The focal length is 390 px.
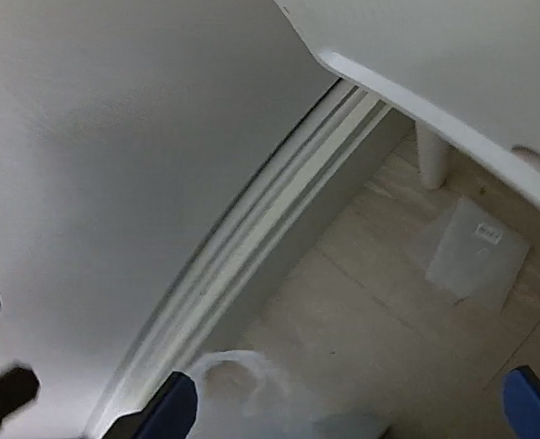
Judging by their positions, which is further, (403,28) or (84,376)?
(84,376)

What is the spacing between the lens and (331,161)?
481 millimetres

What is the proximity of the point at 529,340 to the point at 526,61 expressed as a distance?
35.9cm

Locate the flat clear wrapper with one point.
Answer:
(476, 258)

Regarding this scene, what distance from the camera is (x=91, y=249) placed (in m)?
0.40

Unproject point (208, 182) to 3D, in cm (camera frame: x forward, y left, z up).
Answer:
(45.8, 7.4, 4.6)

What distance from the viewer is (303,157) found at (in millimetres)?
483

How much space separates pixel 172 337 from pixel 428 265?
14.54 inches

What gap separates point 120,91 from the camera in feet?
1.04

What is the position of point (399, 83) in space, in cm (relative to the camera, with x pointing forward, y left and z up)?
(22.2, -7.7, 8.8)

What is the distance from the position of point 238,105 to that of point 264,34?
0.275ft

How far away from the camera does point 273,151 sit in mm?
491

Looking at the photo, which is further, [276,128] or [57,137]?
[276,128]

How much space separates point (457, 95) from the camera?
17.9 centimetres

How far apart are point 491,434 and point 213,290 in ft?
1.31

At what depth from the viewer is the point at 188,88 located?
36.0 centimetres

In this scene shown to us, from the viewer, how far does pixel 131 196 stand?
1.307ft

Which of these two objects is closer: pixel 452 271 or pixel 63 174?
pixel 63 174
